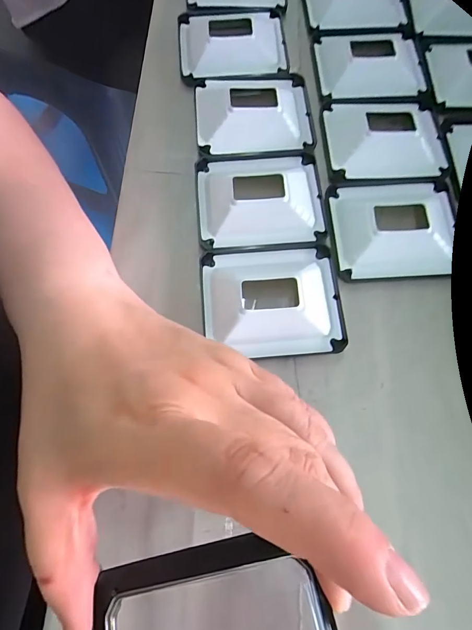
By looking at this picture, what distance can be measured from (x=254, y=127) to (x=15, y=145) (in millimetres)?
142

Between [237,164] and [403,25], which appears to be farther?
[403,25]

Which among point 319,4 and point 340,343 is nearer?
point 340,343

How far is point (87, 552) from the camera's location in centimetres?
12.6

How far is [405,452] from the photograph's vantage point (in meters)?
0.202

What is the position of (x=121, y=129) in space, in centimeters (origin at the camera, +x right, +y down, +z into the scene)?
(-22.1, -35.6, 71.6)

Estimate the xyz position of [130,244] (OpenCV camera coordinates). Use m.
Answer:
(-0.071, -0.048, 0.251)

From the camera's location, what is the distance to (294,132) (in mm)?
256

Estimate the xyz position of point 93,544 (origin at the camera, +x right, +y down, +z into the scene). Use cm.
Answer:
(-5.0, 8.0, 12.9)

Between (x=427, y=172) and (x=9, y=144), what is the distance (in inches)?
9.82

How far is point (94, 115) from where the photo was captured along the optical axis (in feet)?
2.295

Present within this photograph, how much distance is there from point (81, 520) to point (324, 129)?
26.6cm

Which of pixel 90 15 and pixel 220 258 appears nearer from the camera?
pixel 220 258

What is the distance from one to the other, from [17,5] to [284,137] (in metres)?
0.551

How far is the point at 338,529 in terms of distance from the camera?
0.078 m

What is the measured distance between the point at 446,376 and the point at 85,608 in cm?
20.1

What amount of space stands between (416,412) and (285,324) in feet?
0.288

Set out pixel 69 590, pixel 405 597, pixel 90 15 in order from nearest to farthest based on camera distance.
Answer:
pixel 405 597
pixel 69 590
pixel 90 15

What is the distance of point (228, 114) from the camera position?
24.7 centimetres

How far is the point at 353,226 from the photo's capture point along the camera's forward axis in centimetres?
23.0

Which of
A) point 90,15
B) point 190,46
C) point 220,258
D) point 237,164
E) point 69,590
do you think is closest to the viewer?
point 69,590

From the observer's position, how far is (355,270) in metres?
0.224

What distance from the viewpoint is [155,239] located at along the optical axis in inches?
10.04
